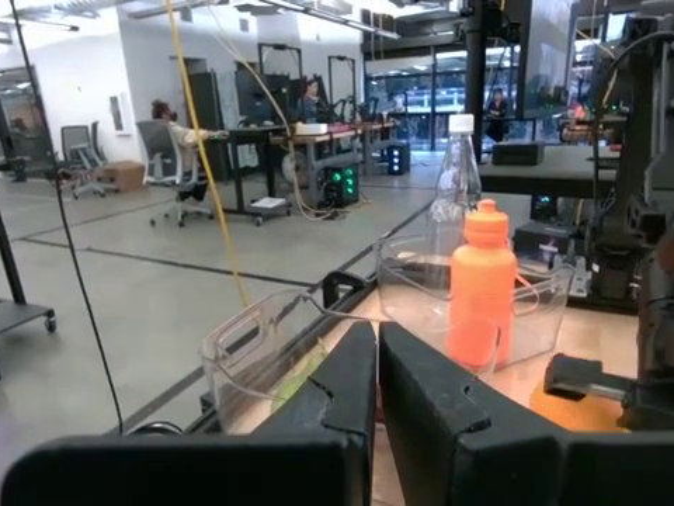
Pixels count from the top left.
<question>what depth is the orange bottle seen at <483, 283> at
Answer in meters. Roughly is fine.</question>
<answer>0.5 metres</answer>
<question>How far away does pixel <396, 347> sit from the point where this was shot in meters? Roughly is fine.</question>
<answer>0.1 metres</answer>
<question>What's the camera's distance to pixel <358, 248> in meters? Roughly is fine.</question>
<answer>3.7 metres</answer>
<question>So how much further back is pixel <103, 167> than pixel <118, 373>, then in meters? Roughly is fine.</question>
<answer>3.7 metres</answer>
<question>What's the depth of pixel <433, 44> in this frame in meters? Roughly is fine.</question>
<answer>5.4 metres</answer>
<question>Pixel <287, 54> is how far from the camera in meters? Roughly is fine.</question>
<answer>5.3 metres</answer>
<question>Please report the distance between the lens and pixel <155, 274>. Answer in meters. Roughly is fine.</question>
<answer>3.2 metres</answer>
